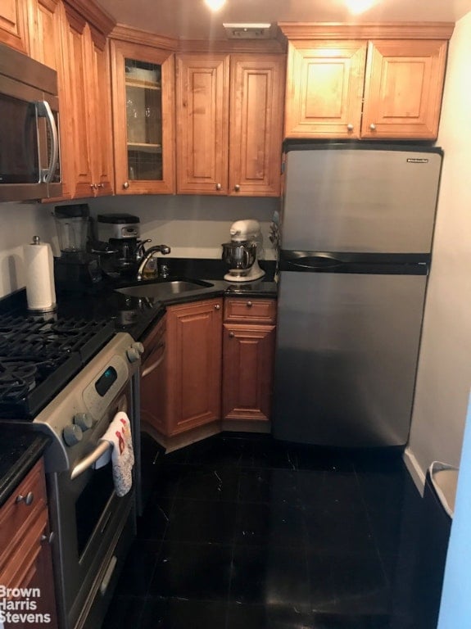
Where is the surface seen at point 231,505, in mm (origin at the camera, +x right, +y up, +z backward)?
(-19, -903, -2404)

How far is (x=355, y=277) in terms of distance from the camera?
2.65 m

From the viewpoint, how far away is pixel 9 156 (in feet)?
4.85

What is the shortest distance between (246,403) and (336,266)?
97 cm

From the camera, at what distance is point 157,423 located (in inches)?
97.9

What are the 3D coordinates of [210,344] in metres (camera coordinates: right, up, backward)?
(-0.14, -0.17, -2.88)

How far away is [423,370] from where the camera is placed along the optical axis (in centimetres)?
266

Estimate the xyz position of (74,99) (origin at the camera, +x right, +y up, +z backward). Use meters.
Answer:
(-0.69, 0.92, -2.19)

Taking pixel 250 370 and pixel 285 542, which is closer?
pixel 285 542

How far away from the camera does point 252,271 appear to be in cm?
308

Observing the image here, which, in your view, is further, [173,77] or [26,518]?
[173,77]

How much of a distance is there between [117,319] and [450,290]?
1515 mm

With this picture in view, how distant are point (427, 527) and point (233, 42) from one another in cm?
248

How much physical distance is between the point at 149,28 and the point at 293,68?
0.76 meters

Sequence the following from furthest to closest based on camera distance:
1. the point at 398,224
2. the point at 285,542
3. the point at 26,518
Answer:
the point at 398,224
the point at 285,542
the point at 26,518

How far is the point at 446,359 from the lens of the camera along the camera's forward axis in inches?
92.8

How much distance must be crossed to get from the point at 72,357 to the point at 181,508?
113 cm

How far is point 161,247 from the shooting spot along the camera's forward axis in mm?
3020

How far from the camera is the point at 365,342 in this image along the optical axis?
272 cm

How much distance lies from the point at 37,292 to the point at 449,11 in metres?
2.21

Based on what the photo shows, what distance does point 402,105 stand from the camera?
258 centimetres

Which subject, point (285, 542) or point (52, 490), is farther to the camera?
point (285, 542)

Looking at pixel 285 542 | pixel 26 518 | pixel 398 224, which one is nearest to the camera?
pixel 26 518
